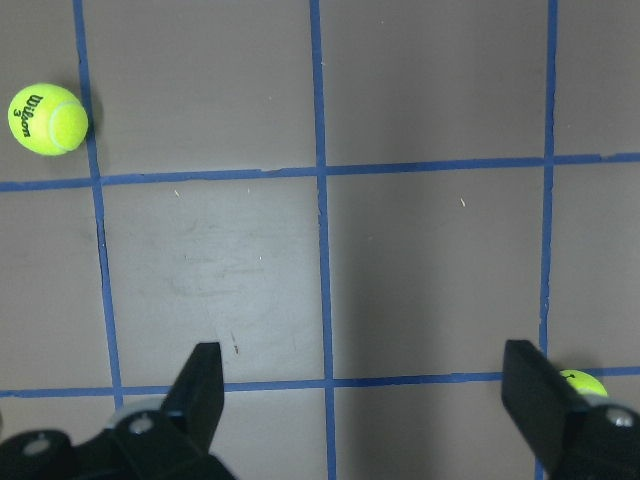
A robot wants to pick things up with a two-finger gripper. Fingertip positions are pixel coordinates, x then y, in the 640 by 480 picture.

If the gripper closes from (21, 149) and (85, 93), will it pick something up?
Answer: Yes

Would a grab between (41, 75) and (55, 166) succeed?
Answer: Yes

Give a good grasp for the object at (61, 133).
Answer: [[47, 164], [57, 74]]

